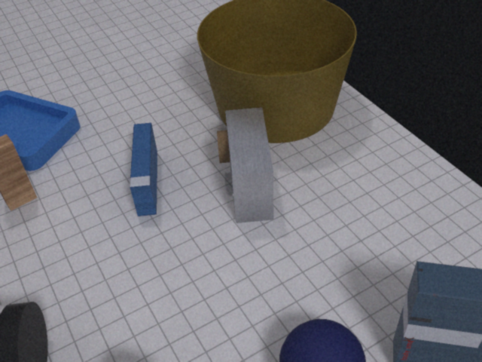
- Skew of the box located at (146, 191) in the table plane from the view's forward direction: 3°
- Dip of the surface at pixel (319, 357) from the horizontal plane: 22°
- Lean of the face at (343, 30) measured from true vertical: 9°
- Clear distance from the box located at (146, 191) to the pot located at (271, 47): 7.1cm
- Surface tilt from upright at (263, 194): 0°
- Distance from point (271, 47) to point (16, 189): 31.4cm
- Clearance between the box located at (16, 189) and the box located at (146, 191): 9.5cm
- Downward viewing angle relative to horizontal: 45°
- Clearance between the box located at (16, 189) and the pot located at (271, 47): 18.8cm
